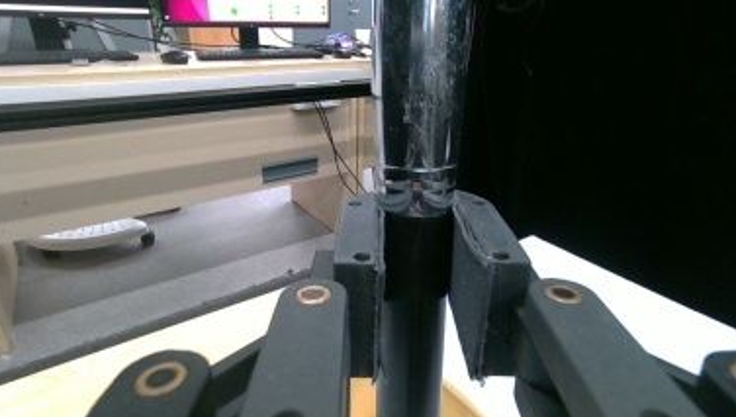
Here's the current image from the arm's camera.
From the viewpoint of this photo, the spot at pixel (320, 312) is 0.07 m away.
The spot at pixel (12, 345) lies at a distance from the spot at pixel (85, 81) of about 0.79 m.
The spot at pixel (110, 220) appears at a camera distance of 1.24 m.
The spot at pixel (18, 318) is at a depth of 1.33 m.
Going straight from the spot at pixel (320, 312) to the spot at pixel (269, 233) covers 1.85 m.
